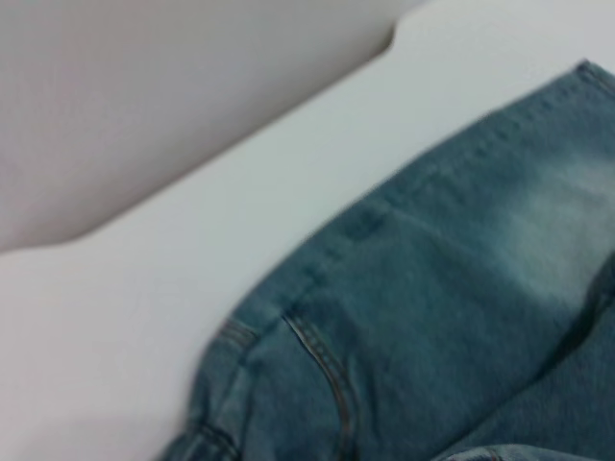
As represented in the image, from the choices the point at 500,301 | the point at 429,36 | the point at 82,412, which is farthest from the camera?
the point at 429,36

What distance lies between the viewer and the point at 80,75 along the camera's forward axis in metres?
0.32

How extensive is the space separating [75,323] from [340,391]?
15.6 cm

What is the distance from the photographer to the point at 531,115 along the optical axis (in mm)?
492

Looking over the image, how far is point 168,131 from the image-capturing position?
1.297ft

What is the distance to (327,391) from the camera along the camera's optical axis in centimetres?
32.5

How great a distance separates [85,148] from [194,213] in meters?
0.08

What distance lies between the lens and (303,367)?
33.2 centimetres

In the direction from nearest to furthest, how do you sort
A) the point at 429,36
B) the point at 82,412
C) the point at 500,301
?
1. the point at 82,412
2. the point at 500,301
3. the point at 429,36

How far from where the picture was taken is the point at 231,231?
39.0cm

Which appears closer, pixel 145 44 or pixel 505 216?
pixel 145 44

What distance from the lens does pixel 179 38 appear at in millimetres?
354

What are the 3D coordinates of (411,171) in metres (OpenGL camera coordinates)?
(0.083, 0.047, -0.439)

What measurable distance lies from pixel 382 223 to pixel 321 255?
5.4 centimetres

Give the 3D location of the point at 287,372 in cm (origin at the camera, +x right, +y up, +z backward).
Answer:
(-0.7, -7.8, -32.9)

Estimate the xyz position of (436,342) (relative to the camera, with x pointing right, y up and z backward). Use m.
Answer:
(0.081, -0.065, -0.351)

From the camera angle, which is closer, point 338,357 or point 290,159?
point 338,357

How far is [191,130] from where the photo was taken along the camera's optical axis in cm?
41.2

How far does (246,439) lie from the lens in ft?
0.99

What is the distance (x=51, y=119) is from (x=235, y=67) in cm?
13.4

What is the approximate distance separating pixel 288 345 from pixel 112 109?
0.17 metres

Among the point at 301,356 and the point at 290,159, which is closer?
the point at 301,356

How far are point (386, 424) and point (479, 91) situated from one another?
0.31 meters
